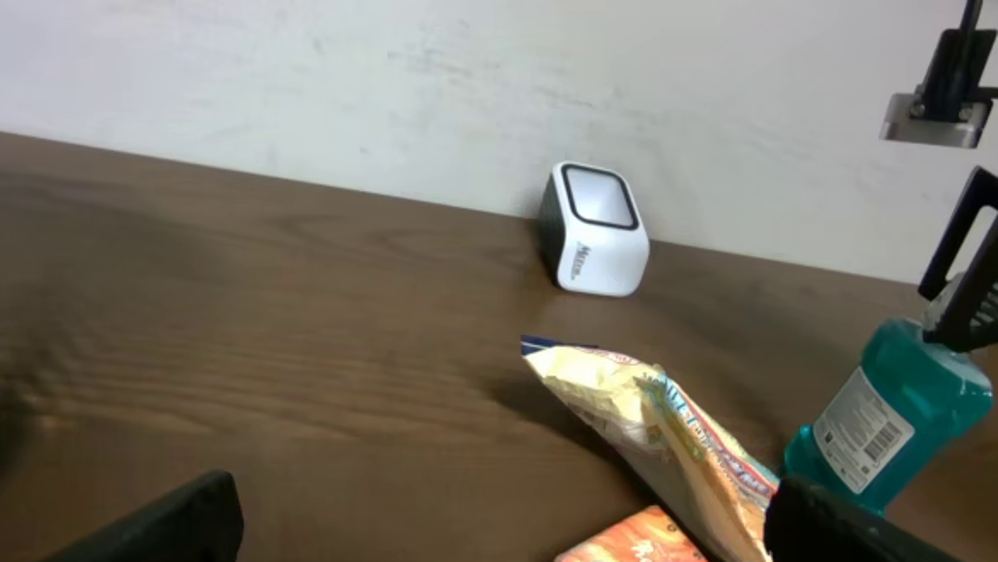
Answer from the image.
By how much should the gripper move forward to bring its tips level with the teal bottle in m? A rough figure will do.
0.17 m

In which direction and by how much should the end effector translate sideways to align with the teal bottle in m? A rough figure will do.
0.22 m to the right

